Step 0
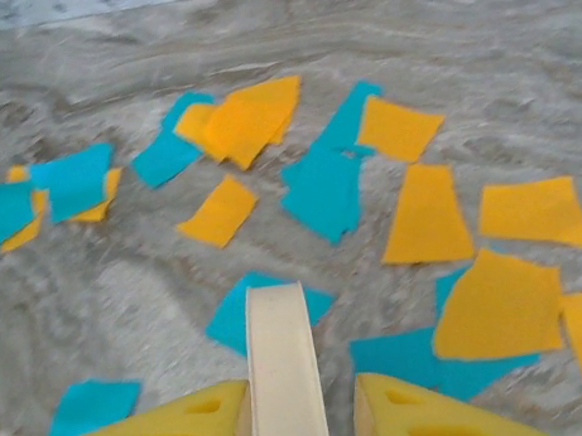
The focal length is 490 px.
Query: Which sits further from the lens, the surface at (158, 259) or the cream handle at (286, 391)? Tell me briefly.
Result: The surface at (158, 259) is further.
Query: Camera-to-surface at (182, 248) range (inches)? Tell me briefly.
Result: The depth is 13.6 in.
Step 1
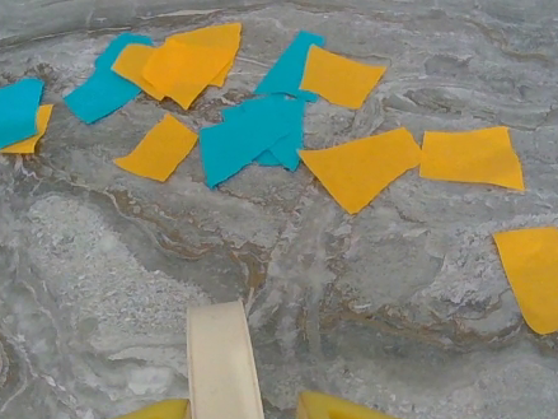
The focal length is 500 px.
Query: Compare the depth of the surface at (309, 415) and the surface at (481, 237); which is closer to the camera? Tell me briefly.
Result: The nearer one is the surface at (309, 415).
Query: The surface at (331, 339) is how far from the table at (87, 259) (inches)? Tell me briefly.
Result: ~6.1 in
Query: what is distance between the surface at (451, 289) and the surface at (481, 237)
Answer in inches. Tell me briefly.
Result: I'd say 1.6 in.
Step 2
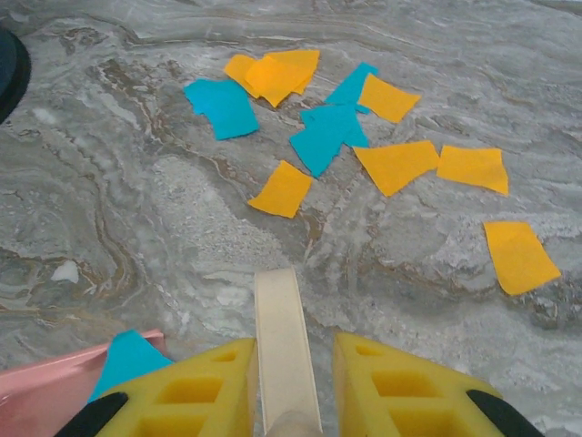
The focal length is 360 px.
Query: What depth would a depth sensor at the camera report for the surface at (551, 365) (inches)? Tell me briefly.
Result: Roughly 9.7 in from the viewpoint.
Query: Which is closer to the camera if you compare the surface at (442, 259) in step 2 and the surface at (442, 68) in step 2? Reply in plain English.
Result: The surface at (442, 259) in step 2, by the look of it.
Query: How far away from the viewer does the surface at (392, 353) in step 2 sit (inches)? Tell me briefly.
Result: Its depth is about 3.1 in.
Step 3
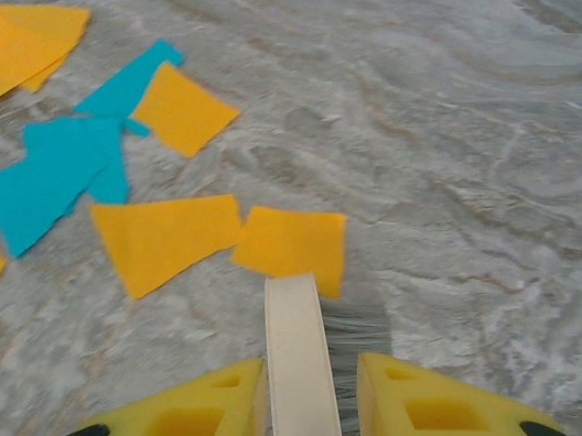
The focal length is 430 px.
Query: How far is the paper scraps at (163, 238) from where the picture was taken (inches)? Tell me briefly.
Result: Roughly 9.4 in from the viewpoint.
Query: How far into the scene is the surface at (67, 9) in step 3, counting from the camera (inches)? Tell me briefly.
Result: Depth: 11.3 in.
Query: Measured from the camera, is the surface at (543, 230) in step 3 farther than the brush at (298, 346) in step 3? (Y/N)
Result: Y
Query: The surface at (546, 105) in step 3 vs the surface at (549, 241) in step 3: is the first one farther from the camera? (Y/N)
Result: Y
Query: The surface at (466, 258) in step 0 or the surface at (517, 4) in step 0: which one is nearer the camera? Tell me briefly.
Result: The surface at (466, 258) in step 0 is closest.
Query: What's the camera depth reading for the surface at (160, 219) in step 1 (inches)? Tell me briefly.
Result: About 12.4 in.
